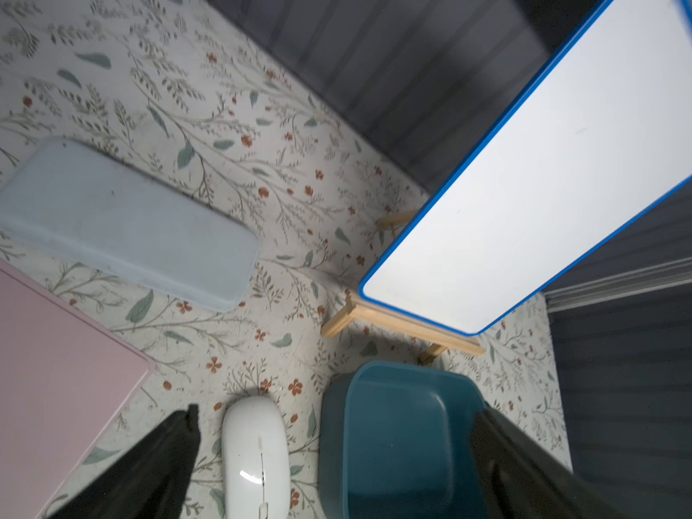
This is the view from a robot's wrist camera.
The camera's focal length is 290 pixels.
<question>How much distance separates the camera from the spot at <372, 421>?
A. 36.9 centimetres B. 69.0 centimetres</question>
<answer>A. 36.9 centimetres</answer>
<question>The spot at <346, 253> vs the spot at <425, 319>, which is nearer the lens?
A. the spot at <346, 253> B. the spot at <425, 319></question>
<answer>B. the spot at <425, 319></answer>
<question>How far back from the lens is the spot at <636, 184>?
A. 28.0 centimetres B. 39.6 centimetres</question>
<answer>A. 28.0 centimetres</answer>
